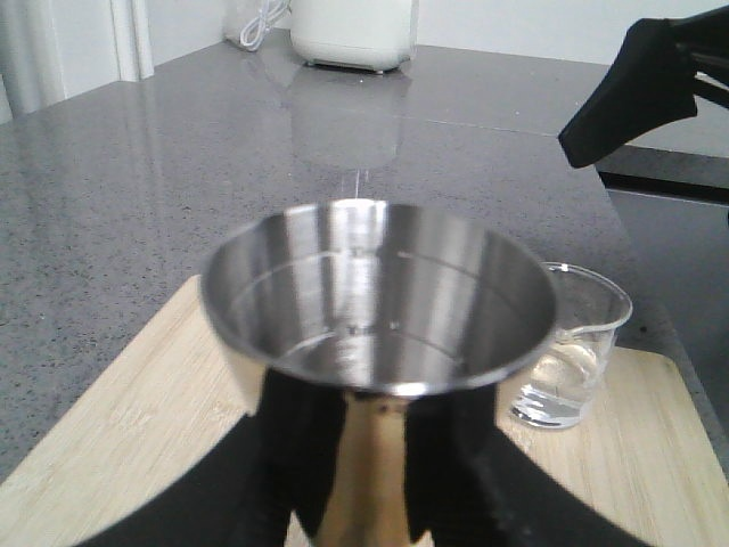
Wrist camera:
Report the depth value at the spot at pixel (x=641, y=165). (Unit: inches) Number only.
27.9
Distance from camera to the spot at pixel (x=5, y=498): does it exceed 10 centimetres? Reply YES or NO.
YES.
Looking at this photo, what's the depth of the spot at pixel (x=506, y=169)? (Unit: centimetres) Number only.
59.7
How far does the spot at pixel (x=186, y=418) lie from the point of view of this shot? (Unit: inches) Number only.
9.6
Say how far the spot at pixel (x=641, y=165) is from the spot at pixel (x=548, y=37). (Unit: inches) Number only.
22.5
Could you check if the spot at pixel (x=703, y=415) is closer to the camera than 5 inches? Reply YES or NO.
NO.
